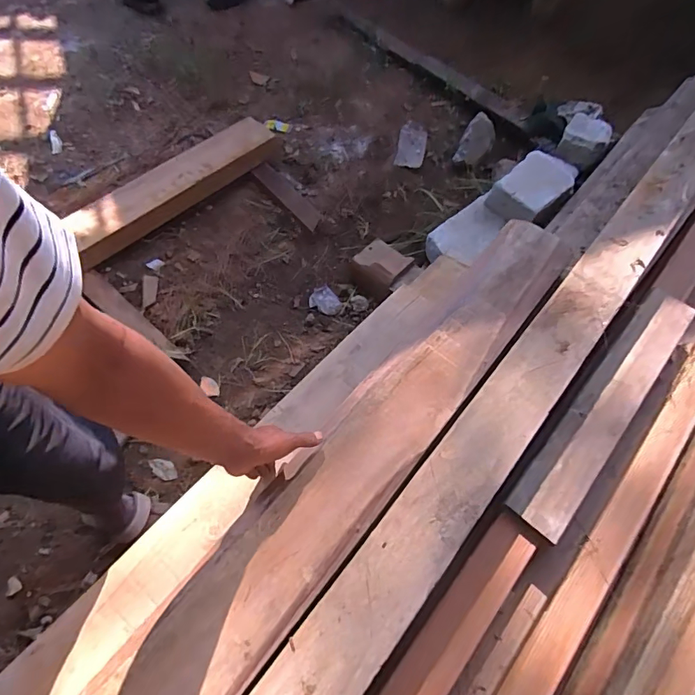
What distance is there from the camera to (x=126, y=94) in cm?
170.3

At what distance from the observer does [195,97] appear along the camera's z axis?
68.07 inches

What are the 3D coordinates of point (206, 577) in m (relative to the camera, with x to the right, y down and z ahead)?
(-0.180, 0.294, 0.590)

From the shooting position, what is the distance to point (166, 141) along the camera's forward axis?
1.599 m

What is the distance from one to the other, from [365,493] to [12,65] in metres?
2.122

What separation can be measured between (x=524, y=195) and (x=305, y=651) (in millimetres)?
1190

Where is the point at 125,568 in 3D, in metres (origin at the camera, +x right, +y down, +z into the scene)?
(-0.317, 0.315, 0.659)

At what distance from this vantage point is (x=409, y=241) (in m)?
1.419

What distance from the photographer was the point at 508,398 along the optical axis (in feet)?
2.254

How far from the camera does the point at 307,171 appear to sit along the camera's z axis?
1.554m

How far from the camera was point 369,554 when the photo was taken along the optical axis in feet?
1.915

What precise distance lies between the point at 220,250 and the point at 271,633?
107.7cm

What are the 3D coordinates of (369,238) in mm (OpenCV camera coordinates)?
(66, -328, 1384)

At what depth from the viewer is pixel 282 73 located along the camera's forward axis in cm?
178.9

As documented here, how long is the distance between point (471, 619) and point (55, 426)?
60.3 centimetres

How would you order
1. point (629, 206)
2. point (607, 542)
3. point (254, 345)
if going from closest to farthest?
point (607, 542) < point (629, 206) < point (254, 345)

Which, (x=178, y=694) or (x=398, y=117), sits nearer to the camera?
(x=178, y=694)

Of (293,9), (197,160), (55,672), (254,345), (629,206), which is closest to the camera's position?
(55,672)

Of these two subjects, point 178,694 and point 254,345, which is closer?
point 178,694

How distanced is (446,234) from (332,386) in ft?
2.354

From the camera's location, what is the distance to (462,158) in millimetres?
1579

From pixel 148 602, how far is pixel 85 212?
1066mm

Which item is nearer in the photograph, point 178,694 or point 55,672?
point 178,694
